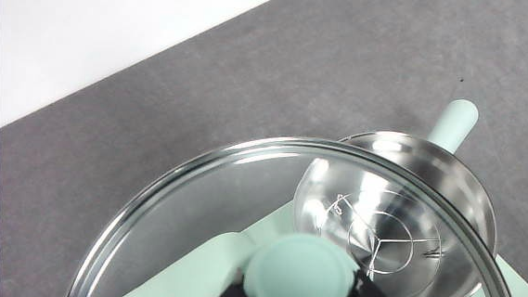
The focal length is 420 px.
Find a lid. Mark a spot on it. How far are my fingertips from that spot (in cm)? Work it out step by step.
Where the fingertips would meet: pixel (303, 287), depth ≈ 12.3 cm
Lid: pixel (230, 213), depth ≈ 43.5 cm
Forward = object depth - fingertip depth = 43.5 - 12.3 = 31.2 cm
Right of the fingertips ≈ -7.3 cm
Down from the fingertips ≈ -0.1 cm
Straight-line distance = sqrt(forward^2 + right^2 + down^2) = sqrt(31.2^2 + (-7.3)^2 + (-0.1)^2) = 32.0 cm
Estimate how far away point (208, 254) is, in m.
0.366
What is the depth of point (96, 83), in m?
0.562
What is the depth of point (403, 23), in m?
0.630
